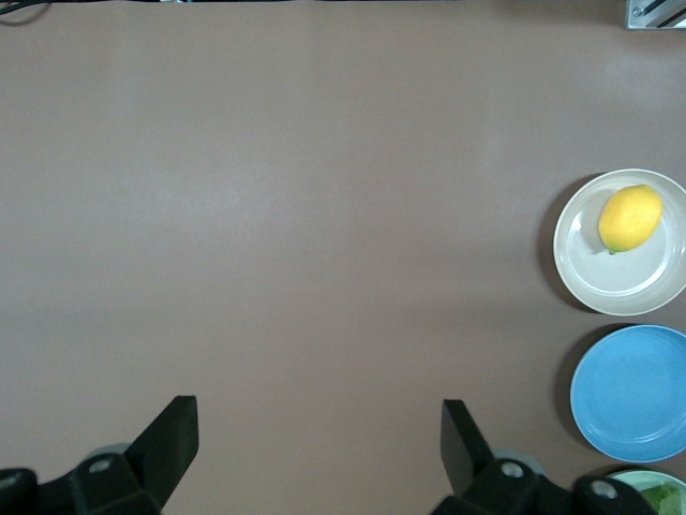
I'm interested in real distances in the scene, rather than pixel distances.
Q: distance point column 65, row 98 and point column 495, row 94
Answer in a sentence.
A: It comes to 0.604 meters.
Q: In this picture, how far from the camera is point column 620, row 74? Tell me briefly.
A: Depth: 0.559 meters.
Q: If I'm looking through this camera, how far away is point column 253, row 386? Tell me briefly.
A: 0.612 meters or so.
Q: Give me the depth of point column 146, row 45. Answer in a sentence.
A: Its depth is about 0.576 meters.
